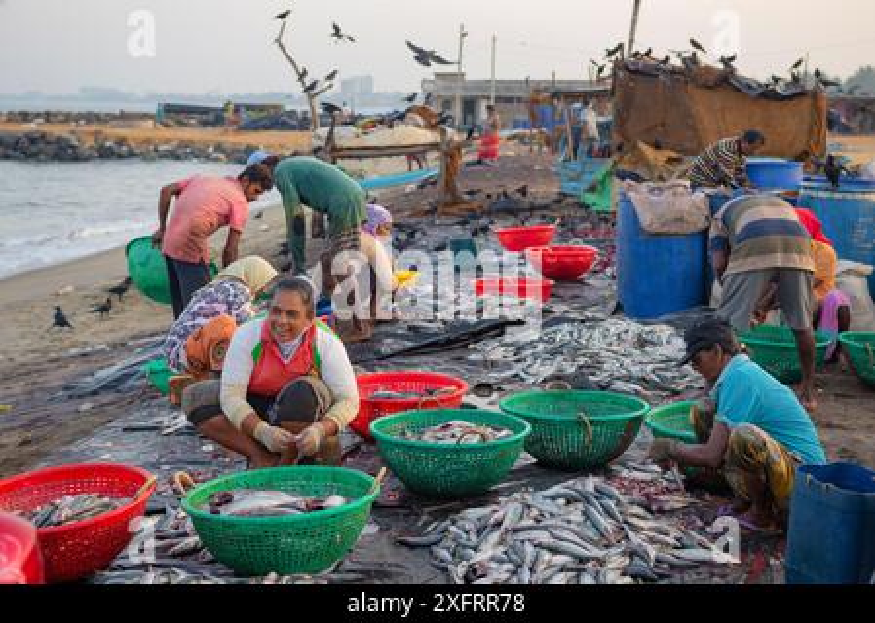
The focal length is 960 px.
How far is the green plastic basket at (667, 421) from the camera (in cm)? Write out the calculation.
Endpoints: (644, 421), (692, 421)
Physical size: about 28.4 cm
Size in pixels = 692 - 644 = 48 px
Distance = focal length * physical size / size in pixels = 960 * 28.4 / 48 = 568.0 cm
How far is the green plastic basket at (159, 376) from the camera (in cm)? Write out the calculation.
Endpoints: (145, 364), (168, 392)
Physical size: about 27.5 cm
Size in pixels = sqrt((168 - 145)^2 + (392 - 364)^2) = 36 px
Distance = focal length * physical size / size in pixels = 960 * 27.5 / 36 = 733.3 cm
